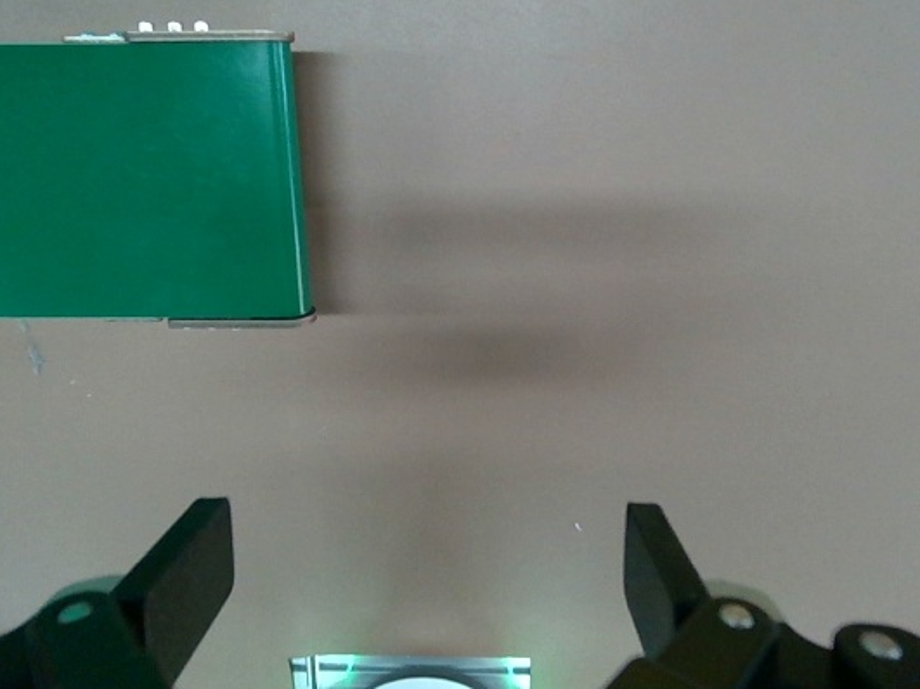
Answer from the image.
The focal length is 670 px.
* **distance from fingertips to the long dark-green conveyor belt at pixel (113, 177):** 29.1 centimetres
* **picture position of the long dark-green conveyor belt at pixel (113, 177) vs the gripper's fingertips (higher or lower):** higher
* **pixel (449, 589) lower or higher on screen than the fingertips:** lower
